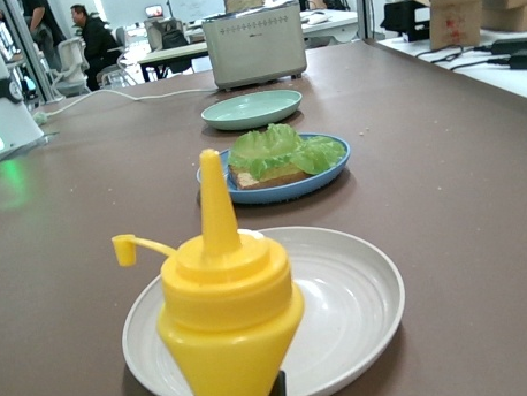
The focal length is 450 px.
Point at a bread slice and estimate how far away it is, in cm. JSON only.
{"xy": [243, 179], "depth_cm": 54.0}
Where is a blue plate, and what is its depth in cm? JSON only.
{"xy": [287, 192], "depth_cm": 48.9}
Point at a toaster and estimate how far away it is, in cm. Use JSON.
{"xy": [256, 46], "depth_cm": 113.1}
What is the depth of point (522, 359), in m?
0.26
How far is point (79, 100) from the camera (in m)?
1.44
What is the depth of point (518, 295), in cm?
31.0
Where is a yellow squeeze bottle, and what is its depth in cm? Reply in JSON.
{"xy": [230, 317], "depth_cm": 10.6}
